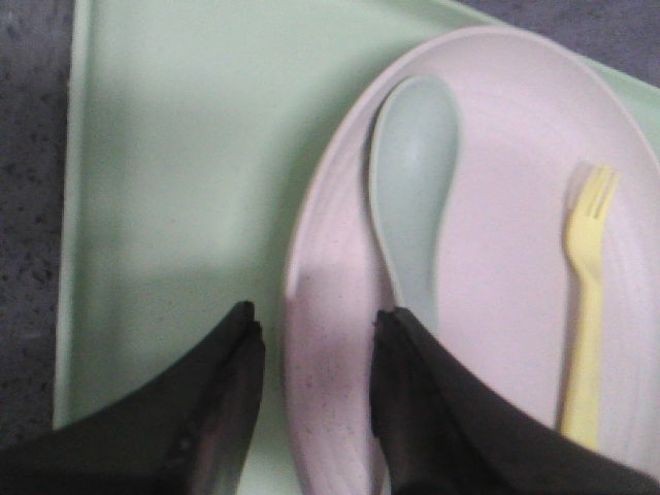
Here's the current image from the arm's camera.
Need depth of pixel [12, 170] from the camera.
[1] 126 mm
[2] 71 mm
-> [1] 126 mm
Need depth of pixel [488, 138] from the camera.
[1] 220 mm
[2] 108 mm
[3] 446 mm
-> [1] 220 mm
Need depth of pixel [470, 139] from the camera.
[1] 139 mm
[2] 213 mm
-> [2] 213 mm
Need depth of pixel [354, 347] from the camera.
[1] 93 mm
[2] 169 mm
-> [2] 169 mm
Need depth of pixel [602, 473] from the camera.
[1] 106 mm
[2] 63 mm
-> [2] 63 mm
